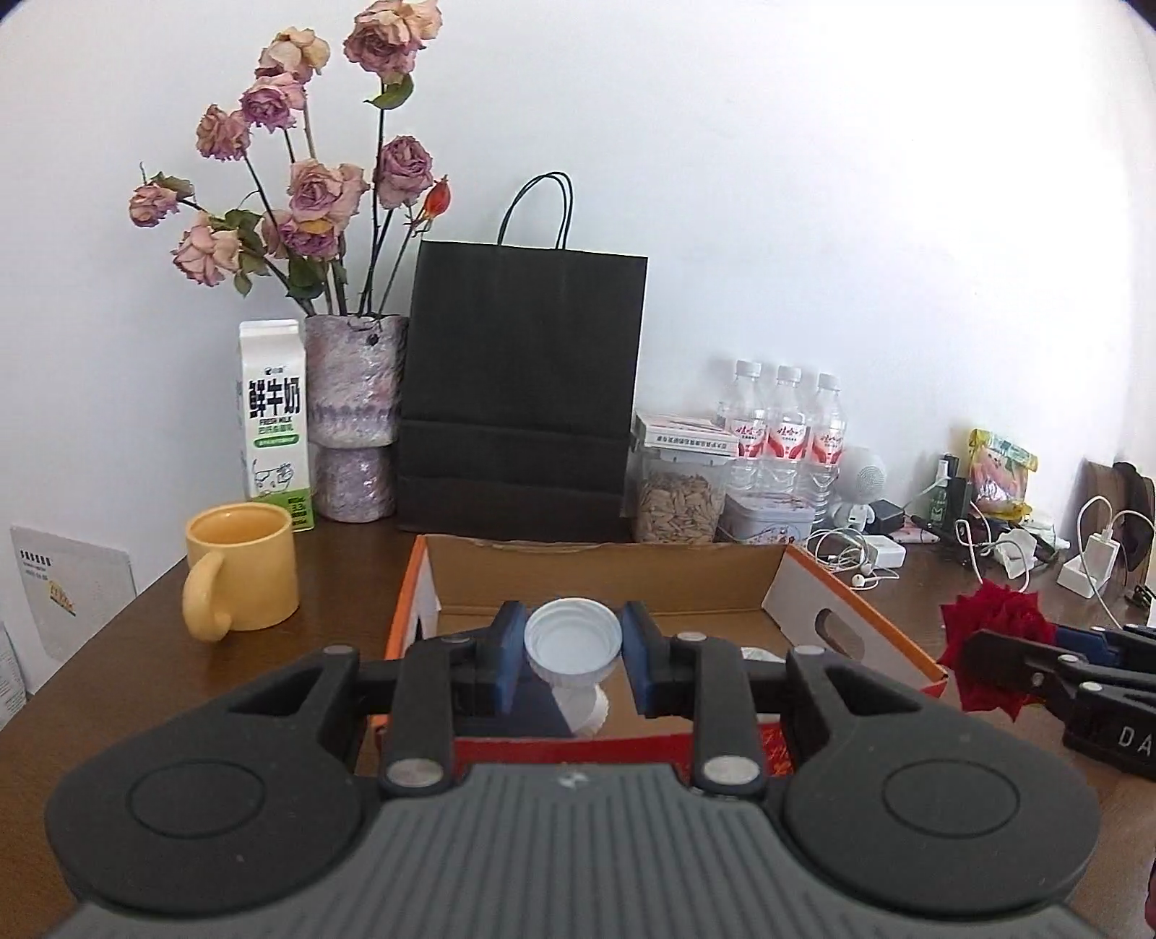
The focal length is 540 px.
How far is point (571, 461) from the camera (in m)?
0.594
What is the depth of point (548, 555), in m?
0.433
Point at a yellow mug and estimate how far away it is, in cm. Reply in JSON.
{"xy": [243, 562], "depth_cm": 34.3}
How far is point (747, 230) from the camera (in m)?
0.641
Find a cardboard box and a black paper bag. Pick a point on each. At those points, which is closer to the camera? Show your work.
Cardboard box: pixel (748, 594), depth ~ 47.8 cm
Black paper bag: pixel (524, 340), depth ~ 56.2 cm
Depths: 47.8 < 56.2
Closer to the camera: cardboard box
